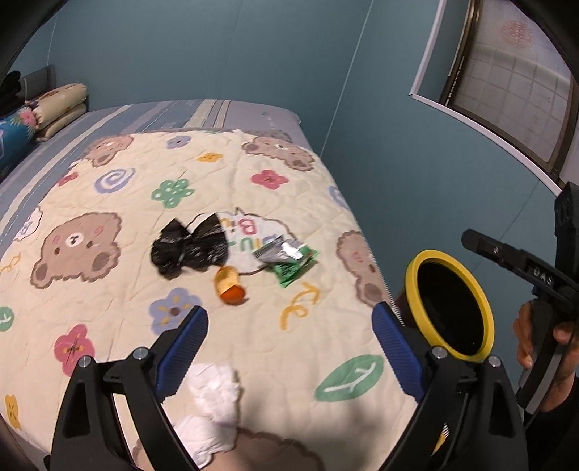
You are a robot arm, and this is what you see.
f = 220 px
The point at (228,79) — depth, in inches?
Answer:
About 47 in.
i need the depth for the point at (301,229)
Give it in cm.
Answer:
About 42 cm.
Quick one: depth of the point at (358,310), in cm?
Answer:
About 32 cm.
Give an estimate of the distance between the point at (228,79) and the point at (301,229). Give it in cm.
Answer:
About 146 cm.
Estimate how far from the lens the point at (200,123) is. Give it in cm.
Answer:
About 87 cm.
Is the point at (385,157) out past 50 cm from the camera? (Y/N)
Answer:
Y.
